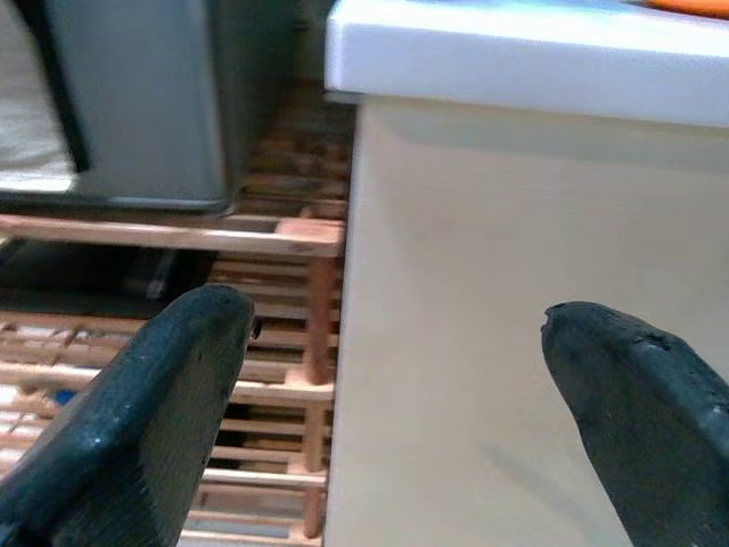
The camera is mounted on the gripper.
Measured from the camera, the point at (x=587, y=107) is 0.26 m away.
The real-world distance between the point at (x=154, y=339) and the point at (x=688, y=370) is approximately 0.08 m.
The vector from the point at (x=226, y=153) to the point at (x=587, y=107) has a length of 0.27 m.
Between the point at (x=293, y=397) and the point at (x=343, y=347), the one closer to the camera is the point at (x=343, y=347).
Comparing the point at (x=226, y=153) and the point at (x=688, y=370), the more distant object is the point at (x=226, y=153).
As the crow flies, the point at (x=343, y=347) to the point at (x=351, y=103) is 0.22 m.
